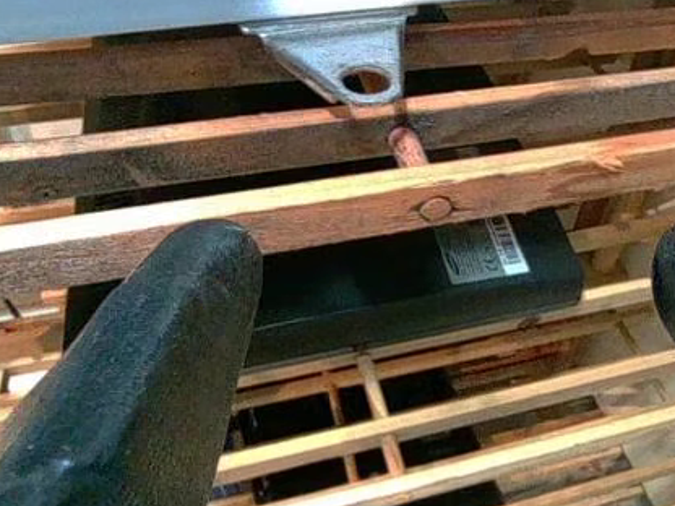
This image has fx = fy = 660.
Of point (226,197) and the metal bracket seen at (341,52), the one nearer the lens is point (226,197).
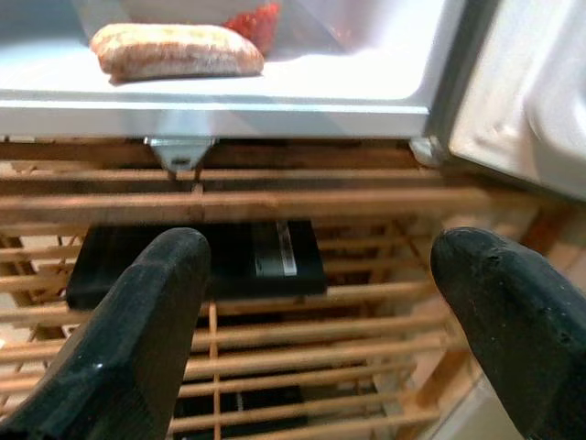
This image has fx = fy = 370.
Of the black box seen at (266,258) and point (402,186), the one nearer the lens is point (402,186).
